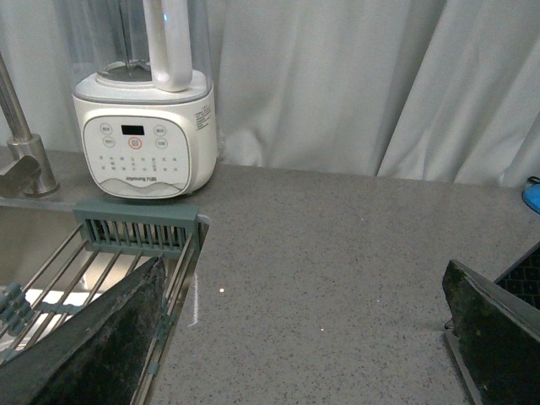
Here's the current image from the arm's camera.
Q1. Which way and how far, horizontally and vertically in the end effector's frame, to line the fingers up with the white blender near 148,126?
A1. 17.6 cm left / 6.7 cm down

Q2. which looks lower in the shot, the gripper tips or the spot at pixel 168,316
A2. The spot at pixel 168,316

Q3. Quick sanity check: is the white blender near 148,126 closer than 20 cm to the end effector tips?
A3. No

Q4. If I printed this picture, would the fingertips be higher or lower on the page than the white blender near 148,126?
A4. Lower

